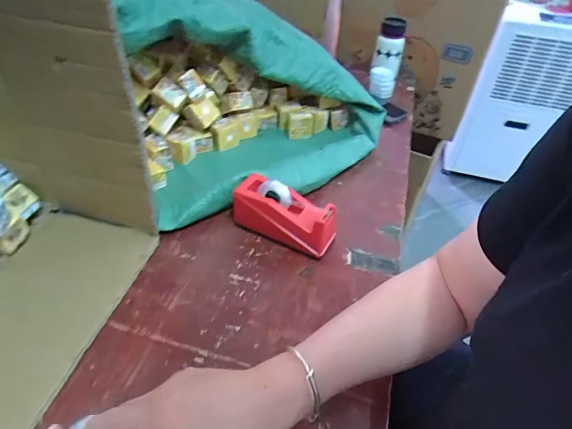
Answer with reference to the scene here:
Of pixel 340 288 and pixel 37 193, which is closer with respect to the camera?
pixel 340 288

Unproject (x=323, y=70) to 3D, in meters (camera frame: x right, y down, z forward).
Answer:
(0.071, -0.270, 0.721)

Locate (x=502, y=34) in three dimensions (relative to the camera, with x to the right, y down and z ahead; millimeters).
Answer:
(697, -579, 1240)

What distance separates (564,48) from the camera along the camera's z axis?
126.1cm

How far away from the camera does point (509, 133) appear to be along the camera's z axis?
1478 millimetres

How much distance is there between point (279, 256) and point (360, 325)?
21.4 cm

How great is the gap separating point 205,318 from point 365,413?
209 mm

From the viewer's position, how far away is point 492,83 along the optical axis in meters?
1.361

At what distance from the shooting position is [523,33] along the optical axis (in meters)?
1.247

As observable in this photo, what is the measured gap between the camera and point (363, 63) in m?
1.110

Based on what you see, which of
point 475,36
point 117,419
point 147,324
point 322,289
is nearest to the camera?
point 117,419

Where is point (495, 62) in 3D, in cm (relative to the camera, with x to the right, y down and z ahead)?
(70.2, -50.9, 129.2)

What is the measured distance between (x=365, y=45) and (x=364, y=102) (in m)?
0.450

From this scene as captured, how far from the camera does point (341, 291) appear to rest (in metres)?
0.511

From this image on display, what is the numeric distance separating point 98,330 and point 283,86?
54.2 centimetres

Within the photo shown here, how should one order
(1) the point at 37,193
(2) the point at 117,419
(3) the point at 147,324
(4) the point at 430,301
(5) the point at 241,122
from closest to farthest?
(2) the point at 117,419, (4) the point at 430,301, (3) the point at 147,324, (1) the point at 37,193, (5) the point at 241,122

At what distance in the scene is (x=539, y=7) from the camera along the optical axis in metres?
1.355

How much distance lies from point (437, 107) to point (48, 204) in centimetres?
101.0

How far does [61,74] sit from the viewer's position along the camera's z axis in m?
0.417

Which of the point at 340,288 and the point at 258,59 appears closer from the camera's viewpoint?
the point at 340,288

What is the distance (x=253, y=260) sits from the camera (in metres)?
0.538

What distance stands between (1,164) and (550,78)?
1.582 m

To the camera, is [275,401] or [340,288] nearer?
[275,401]
